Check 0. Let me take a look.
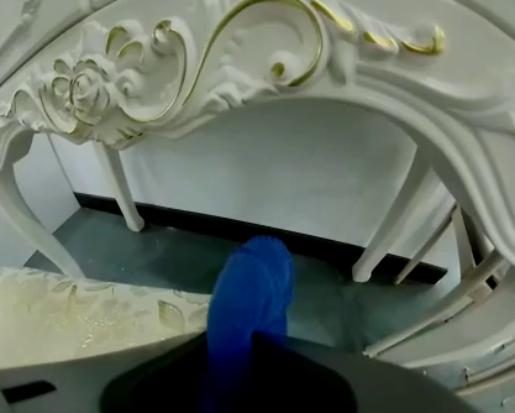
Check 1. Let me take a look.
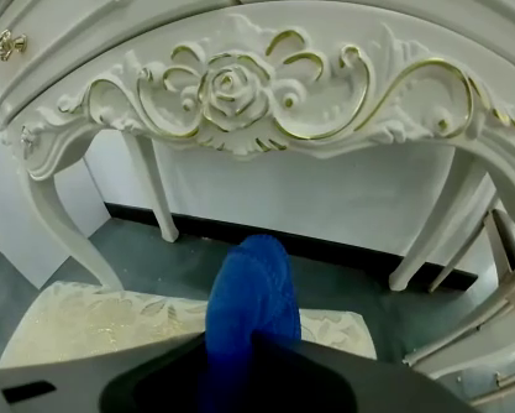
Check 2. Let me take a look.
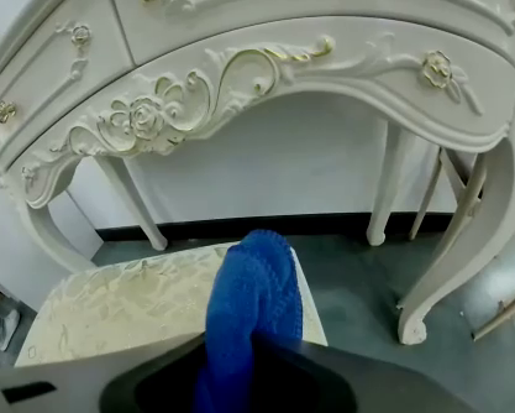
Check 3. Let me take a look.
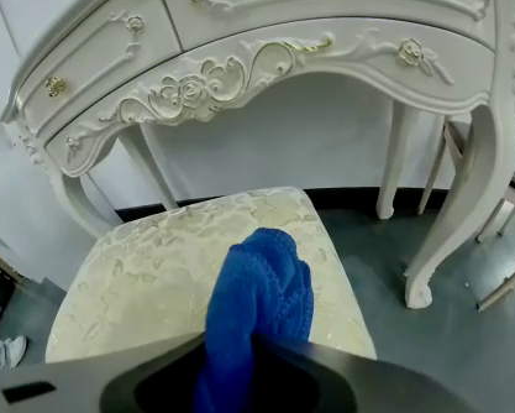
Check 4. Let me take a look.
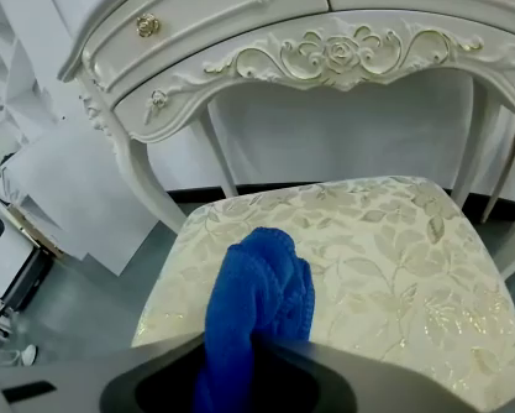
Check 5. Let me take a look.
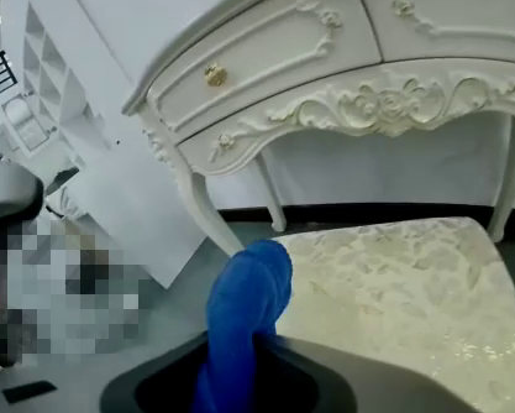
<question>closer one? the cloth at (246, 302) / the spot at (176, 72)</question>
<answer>The cloth at (246, 302)</answer>
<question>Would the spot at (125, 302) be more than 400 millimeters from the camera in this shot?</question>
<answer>Yes</answer>
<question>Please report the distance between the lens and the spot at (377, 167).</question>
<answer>648 millimeters</answer>
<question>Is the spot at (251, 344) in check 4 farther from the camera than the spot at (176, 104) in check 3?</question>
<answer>No</answer>
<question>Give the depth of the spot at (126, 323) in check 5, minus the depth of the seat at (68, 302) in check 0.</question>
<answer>747 millimeters</answer>
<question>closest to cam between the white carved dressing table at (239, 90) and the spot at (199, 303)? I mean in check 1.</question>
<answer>The white carved dressing table at (239, 90)</answer>
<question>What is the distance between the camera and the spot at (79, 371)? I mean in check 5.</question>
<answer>586 millimeters</answer>
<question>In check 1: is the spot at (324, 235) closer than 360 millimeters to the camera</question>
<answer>No</answer>
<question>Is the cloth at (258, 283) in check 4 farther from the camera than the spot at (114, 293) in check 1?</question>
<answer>No</answer>
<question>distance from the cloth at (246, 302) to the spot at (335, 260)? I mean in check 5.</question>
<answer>160 millimeters</answer>
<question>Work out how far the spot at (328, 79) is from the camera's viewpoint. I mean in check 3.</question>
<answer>532 millimeters</answer>
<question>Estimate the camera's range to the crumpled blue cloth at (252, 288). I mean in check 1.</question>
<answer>93 millimeters</answer>
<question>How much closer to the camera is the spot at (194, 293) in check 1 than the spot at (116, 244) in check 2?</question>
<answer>328 millimeters</answer>
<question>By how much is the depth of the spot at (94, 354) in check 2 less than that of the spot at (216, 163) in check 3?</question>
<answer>677 millimeters</answer>
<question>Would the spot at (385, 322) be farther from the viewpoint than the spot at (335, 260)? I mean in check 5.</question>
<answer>No</answer>
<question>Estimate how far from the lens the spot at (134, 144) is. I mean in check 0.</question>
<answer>110 millimeters</answer>
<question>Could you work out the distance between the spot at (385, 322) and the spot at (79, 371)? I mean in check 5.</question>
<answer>1659 millimeters</answer>
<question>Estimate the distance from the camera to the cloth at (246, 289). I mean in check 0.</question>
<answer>91 millimeters</answer>
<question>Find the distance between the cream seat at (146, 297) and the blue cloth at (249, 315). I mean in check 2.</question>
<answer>111 millimeters</answer>
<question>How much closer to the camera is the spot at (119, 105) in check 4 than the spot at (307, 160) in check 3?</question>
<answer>438 millimeters</answer>
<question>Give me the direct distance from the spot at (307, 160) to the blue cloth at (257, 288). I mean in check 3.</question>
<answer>682 millimeters</answer>
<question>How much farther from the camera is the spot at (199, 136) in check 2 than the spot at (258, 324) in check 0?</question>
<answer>88 millimeters</answer>
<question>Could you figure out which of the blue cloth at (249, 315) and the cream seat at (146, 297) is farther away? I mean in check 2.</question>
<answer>The cream seat</answer>
